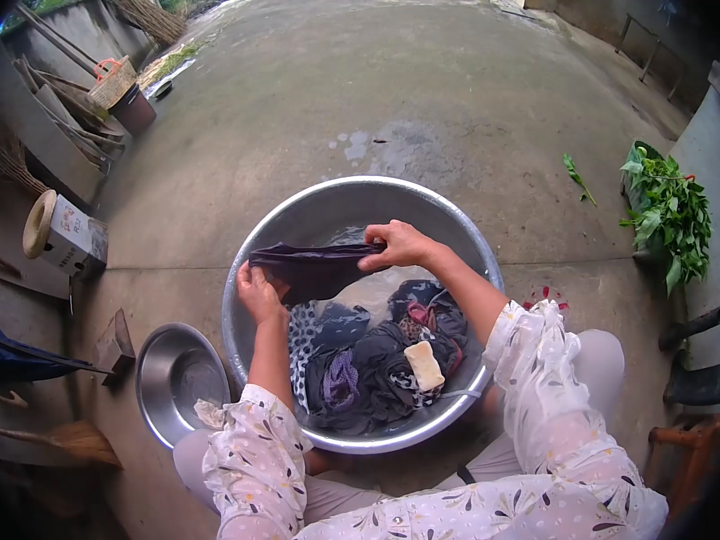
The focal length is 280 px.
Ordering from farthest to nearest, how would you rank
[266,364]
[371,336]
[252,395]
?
1. [371,336]
2. [266,364]
3. [252,395]

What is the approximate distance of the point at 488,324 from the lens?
0.33 meters

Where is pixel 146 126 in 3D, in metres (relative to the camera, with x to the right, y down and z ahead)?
(-1.709, -1.108, 1.485)

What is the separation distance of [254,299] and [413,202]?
452 mm

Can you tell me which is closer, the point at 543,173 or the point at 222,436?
the point at 222,436

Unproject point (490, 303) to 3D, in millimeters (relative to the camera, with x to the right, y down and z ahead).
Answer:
(173, 46, 339)

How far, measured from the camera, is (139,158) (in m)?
1.38

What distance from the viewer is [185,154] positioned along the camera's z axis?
1.22m

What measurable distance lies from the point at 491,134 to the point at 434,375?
984 mm

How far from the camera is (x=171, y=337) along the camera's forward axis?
0.73 metres

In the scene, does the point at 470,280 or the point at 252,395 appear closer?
the point at 252,395

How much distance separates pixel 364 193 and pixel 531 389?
59.1cm

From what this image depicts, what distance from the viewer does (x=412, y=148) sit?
983 mm

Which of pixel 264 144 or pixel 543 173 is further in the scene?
pixel 264 144

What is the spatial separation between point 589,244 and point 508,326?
84.1 centimetres

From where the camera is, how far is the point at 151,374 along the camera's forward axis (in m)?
0.70

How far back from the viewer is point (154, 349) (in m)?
0.71

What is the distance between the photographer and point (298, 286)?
20.81 inches

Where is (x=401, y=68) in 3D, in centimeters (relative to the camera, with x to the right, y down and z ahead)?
(23.1, -109.6, 121.2)

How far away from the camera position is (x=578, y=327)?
0.69 meters

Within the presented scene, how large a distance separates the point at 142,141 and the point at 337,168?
177.2 centimetres

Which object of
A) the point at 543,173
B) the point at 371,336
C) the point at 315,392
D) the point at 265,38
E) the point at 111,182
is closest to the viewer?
the point at 315,392

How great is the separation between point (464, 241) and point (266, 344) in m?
0.49
